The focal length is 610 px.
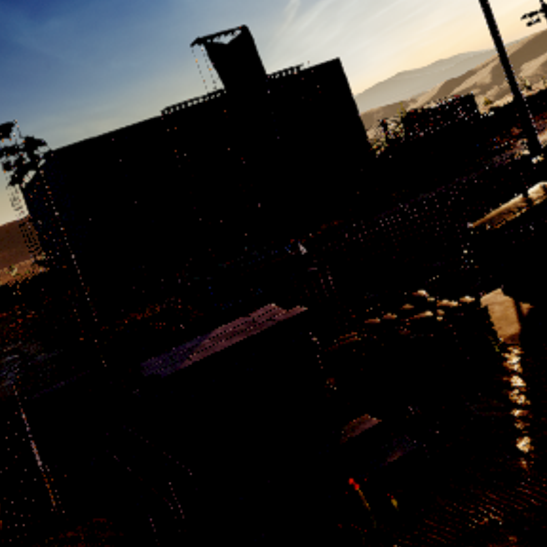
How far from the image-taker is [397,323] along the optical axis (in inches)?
715

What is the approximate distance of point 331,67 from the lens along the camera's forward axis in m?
48.3

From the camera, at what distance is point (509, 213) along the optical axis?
57.2ft

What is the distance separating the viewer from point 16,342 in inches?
1626

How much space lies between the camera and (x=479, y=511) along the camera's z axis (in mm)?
11698
